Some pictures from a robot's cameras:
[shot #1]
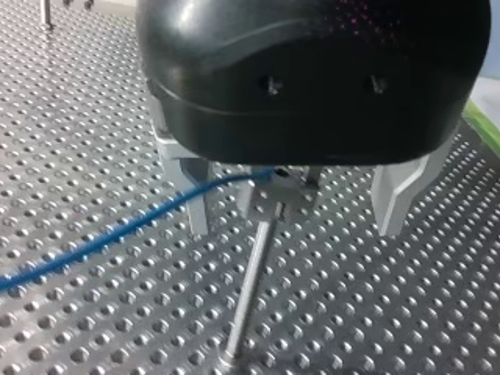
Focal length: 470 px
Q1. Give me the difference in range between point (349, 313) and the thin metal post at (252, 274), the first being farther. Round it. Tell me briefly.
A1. Around 0.08 m deeper.

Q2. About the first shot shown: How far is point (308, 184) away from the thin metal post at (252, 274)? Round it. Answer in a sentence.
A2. It's about 0.06 m.

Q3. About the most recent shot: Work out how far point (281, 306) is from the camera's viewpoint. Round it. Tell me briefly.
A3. Close to 0.30 m.

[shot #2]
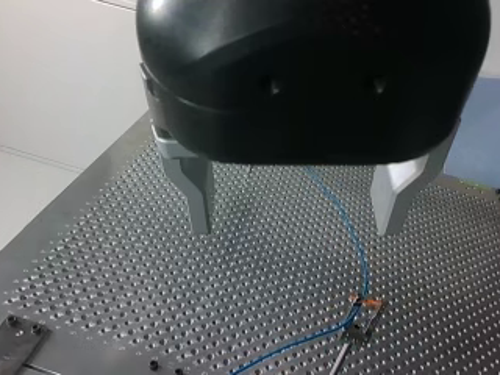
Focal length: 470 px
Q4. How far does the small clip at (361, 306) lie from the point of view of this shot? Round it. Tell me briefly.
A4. 0.49 m or so.

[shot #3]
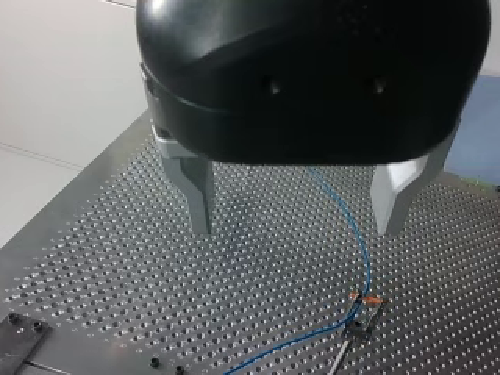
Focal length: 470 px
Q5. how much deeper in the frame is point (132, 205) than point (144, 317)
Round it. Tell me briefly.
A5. Roughly 0.17 m farther from the camera.

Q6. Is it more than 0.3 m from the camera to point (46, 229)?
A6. yep

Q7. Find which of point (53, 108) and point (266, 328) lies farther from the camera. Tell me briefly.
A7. Looks like point (53, 108).

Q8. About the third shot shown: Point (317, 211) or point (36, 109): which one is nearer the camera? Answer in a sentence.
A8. Point (317, 211) is the nearer one.

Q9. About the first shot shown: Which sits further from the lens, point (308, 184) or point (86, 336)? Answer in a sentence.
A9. That would be point (86, 336).

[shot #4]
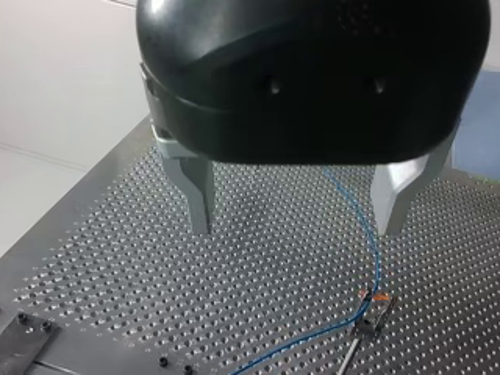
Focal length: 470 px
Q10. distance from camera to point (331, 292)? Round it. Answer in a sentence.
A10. I'd estimate 0.68 m.

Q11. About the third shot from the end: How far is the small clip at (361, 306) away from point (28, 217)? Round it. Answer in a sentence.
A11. The distance is about 1.51 m.

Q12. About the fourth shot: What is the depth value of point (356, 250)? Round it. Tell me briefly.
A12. Roughly 0.76 m from the viewpoint.

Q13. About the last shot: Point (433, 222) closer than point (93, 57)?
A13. yep

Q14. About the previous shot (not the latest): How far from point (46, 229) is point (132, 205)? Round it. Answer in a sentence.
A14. That's roughly 0.13 m.

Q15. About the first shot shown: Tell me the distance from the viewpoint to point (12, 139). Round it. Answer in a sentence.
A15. It's roughly 0.39 m from the lens.

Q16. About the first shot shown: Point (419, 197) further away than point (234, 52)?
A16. yep

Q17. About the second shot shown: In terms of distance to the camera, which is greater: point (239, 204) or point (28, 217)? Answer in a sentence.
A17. I'd go with point (28, 217).

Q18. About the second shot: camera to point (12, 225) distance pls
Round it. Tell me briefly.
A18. About 1.65 m from the camera.

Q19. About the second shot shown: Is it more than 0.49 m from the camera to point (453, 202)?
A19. yep

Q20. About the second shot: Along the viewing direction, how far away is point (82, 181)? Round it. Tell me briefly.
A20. About 0.79 m from the camera.

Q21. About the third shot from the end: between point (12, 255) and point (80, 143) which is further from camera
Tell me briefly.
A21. point (80, 143)

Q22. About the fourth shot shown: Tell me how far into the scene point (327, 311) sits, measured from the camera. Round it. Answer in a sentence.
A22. Point (327, 311) sits about 0.64 m away.

